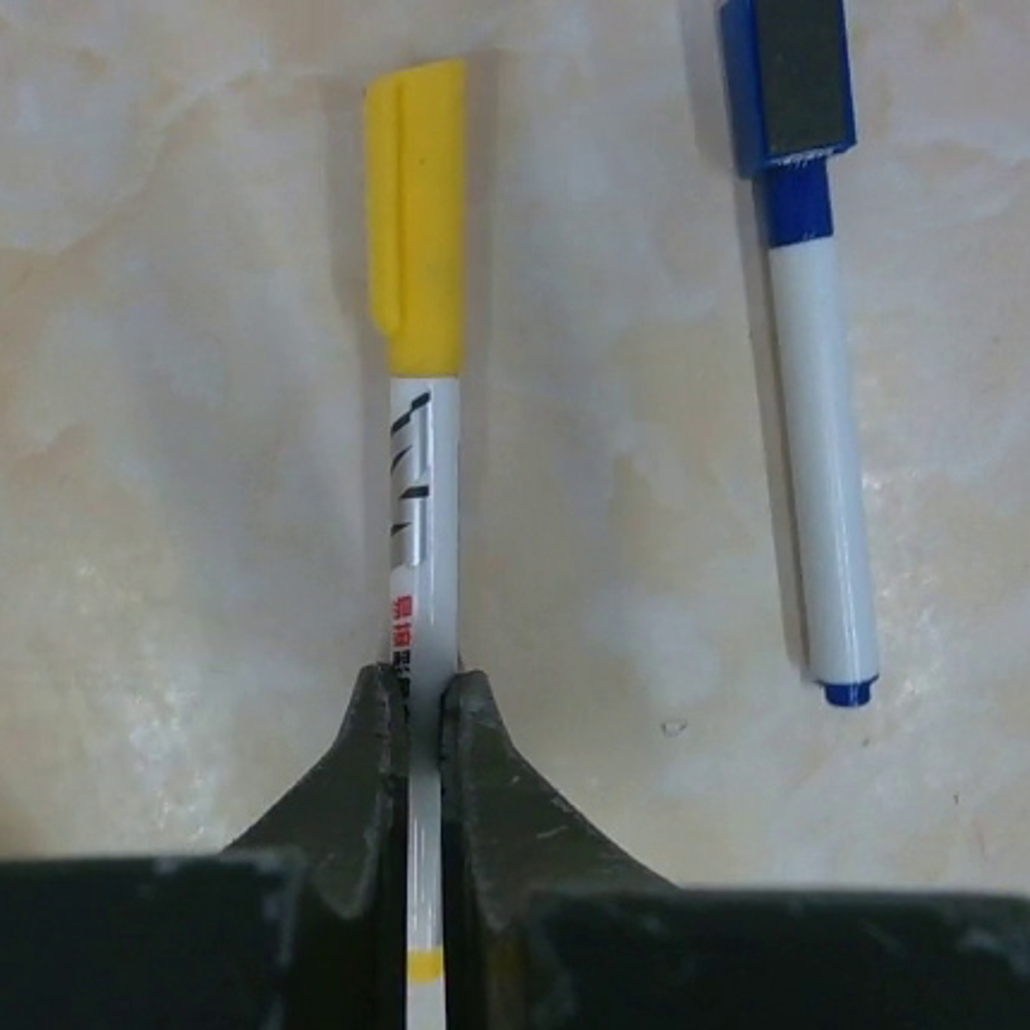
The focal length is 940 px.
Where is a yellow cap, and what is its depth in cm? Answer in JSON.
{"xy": [413, 108], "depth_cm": 12.3}
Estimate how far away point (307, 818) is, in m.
0.09
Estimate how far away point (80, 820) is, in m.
0.17
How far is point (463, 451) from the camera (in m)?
0.15
